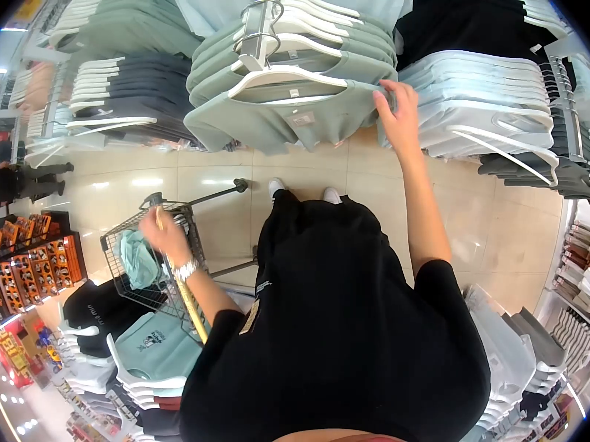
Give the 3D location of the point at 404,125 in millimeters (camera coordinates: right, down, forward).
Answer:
(180, -159, 320)

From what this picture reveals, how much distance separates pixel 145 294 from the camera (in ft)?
3.218

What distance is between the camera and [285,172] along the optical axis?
1410mm

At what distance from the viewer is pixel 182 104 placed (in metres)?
0.494

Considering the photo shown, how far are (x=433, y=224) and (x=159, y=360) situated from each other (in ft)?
3.486

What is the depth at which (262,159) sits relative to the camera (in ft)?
4.616

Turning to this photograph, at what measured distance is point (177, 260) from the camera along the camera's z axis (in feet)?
1.412

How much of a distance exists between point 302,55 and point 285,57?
34mm

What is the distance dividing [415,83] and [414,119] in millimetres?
172

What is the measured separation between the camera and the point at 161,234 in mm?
412

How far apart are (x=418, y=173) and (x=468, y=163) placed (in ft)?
4.126

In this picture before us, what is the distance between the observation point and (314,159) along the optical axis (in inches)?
53.85

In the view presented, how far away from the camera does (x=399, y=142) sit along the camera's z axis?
0.335 m

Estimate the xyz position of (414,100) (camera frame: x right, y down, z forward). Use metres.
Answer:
(0.209, -0.211, 0.315)

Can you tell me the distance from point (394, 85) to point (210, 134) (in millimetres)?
445

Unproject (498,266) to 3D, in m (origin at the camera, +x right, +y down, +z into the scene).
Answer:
(1.809, 0.369, 1.372)

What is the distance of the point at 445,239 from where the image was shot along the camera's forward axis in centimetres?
34.5

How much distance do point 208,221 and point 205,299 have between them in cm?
126.8
